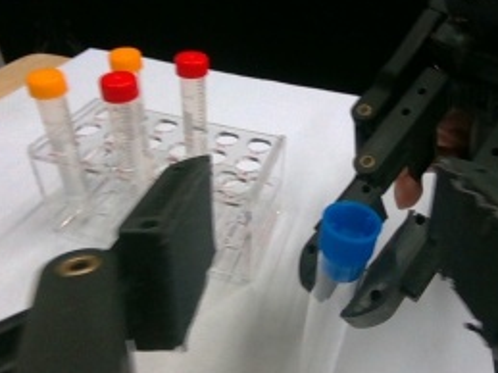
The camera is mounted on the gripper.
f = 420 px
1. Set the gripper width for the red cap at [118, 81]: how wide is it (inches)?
0.8 in
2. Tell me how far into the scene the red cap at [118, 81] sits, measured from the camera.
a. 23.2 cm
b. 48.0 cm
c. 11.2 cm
a
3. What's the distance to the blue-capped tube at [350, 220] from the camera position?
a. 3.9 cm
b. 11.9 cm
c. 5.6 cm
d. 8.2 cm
b
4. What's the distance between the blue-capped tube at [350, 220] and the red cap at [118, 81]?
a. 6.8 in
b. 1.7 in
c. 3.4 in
a
